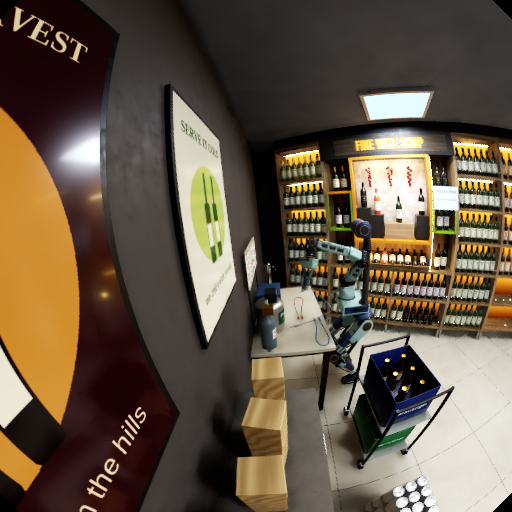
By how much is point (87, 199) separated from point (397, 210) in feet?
8.302

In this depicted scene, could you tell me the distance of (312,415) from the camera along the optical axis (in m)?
0.660

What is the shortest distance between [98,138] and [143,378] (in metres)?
0.342

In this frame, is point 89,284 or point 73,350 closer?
point 73,350

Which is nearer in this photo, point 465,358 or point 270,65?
point 270,65

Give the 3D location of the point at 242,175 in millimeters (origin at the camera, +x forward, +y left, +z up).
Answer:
(1765, 120, 713)

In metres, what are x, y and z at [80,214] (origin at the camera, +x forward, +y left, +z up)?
(0.174, 0.196, 0.046)

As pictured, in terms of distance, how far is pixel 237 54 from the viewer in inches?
28.59

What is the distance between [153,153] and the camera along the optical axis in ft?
1.186

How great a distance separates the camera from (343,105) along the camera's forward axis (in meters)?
1.371

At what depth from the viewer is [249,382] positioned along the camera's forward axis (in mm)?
1167

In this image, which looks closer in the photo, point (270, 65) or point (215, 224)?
point (215, 224)

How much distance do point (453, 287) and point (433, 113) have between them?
1857 mm

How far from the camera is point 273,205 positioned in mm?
3115

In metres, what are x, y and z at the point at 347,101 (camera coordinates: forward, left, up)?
(1.287, -0.753, 1.272)

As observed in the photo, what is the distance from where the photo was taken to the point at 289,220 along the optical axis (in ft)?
8.877

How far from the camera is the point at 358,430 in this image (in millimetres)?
1008

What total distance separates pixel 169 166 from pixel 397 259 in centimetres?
239.5

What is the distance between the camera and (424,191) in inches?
70.38

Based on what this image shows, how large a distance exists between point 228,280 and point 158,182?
55.1cm

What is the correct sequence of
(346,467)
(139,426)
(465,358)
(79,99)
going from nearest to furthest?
(79,99) → (139,426) → (346,467) → (465,358)

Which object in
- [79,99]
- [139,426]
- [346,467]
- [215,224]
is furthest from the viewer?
[346,467]

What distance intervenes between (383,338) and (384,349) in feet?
0.720
